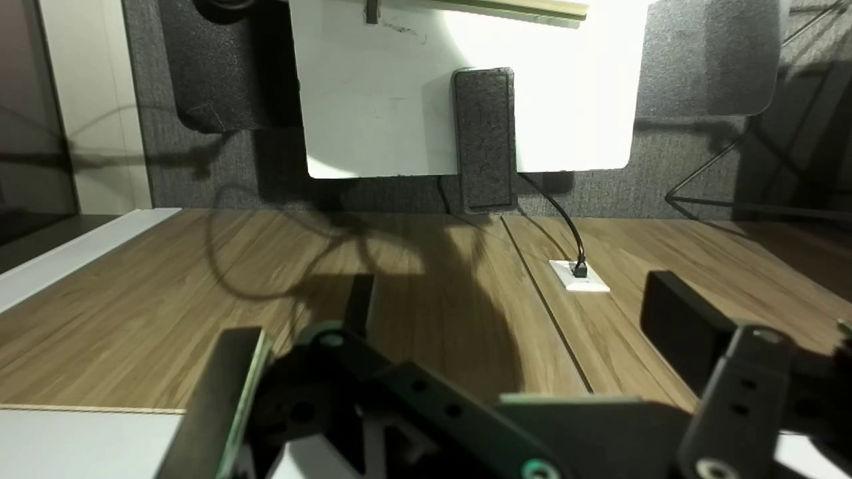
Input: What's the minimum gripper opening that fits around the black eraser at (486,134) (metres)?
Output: 0.052 metres
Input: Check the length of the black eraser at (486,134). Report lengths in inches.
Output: 5.0 inches
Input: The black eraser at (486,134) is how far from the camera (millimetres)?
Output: 435 millimetres
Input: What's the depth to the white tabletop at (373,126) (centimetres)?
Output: 45.2 centimetres
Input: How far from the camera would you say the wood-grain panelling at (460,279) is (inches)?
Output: 39.5 inches
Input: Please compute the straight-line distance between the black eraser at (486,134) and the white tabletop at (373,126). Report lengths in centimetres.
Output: 10.4 centimetres
